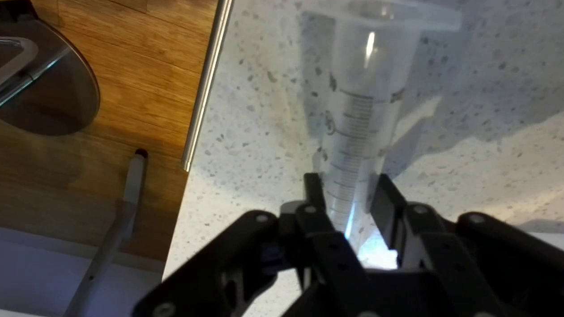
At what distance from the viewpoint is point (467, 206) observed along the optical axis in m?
0.193

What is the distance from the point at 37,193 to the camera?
163.5 centimetres

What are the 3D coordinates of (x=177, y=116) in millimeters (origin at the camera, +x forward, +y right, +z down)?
(1344, -428, -170)

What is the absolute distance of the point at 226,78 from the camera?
14.4cm

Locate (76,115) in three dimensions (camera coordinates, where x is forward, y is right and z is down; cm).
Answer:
(133.0, -82.4, -17.3)

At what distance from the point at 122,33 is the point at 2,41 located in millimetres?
354

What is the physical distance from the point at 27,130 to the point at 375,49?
166.0 centimetres

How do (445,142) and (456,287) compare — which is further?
(445,142)

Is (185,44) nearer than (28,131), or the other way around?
(185,44)

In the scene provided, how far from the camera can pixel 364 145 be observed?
0.481 feet

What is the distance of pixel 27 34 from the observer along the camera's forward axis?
3.658ft

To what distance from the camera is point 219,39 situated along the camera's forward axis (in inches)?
5.34

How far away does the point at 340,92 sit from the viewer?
14.1cm

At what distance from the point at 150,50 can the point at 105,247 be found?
0.895 meters

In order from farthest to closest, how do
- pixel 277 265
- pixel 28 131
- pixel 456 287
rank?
pixel 28 131 > pixel 277 265 > pixel 456 287

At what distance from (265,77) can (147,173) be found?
1.541m

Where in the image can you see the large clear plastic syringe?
[361,122]

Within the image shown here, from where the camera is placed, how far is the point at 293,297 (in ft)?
0.871
